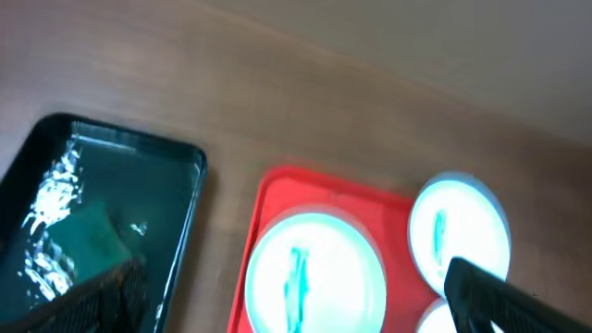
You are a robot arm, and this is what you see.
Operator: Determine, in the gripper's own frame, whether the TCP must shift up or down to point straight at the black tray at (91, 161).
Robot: down
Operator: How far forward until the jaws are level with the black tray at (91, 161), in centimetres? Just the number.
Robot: 25.3
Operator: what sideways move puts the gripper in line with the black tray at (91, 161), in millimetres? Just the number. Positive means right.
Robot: -248
